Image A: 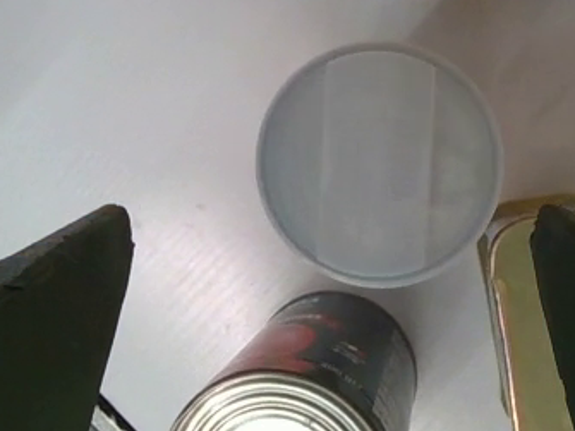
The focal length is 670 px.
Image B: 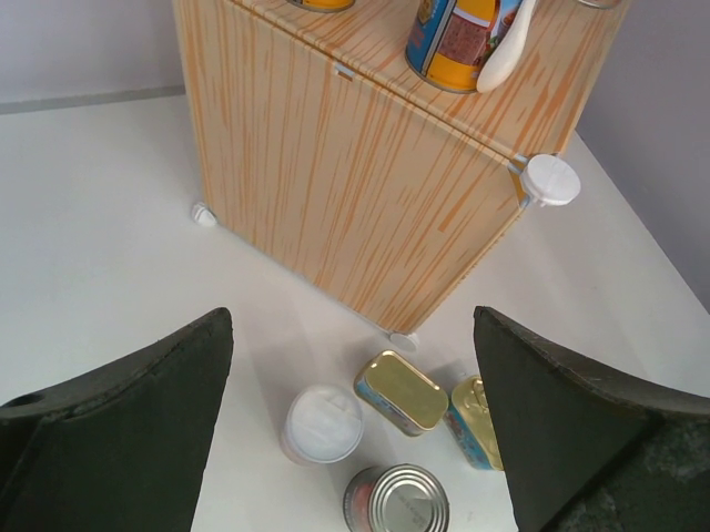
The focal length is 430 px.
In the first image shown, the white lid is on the right.
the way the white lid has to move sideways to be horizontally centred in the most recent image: left.
